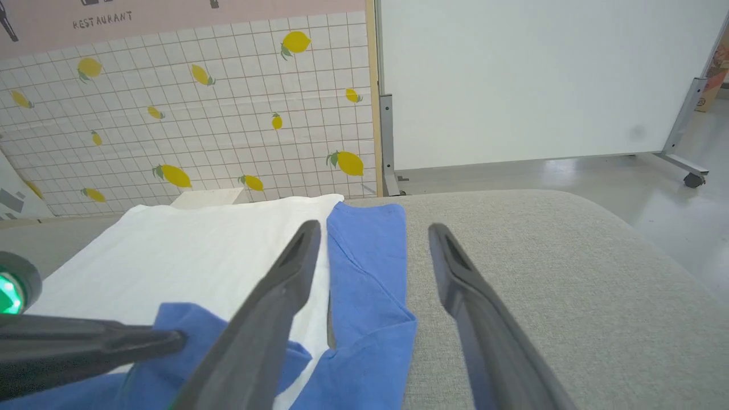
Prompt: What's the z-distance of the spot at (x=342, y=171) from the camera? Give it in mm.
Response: Around 939 mm.

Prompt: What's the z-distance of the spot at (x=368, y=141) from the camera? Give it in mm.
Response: Around 882 mm.

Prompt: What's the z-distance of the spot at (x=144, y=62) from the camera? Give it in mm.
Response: Around 753 mm.

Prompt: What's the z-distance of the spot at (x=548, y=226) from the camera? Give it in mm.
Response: Around 347 mm.

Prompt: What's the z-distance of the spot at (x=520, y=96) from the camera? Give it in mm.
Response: Around 978 mm.

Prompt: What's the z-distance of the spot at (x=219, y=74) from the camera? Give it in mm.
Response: Around 774 mm.

